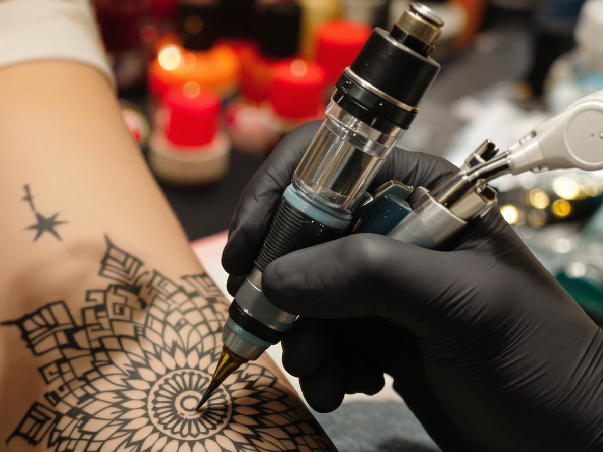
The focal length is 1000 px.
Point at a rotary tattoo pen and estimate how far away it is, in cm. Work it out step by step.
Location: (334, 171)
Edge pixels: (197, 407), (426, 7)
Span in the image = sqrt((426 - 197)^2 + (407 - 7)^2) = 461 px
Real span: about 12.1 cm
Depth = focal length * real span / span in the image = 1000 * 12.1 / 461 = 26.2 cm
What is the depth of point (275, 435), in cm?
30.5
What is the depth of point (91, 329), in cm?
32.3
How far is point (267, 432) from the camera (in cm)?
30.5
